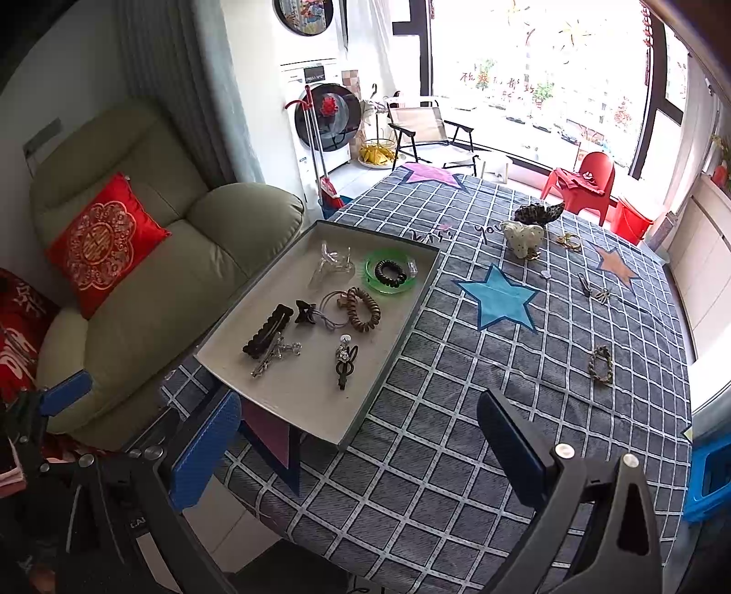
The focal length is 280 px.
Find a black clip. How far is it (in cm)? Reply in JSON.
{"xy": [280, 316], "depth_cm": 35.5}
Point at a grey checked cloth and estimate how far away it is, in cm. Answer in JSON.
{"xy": [420, 510], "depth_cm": 20.9}
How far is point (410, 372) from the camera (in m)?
0.304
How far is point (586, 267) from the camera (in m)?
0.389
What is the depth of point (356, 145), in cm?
197.9
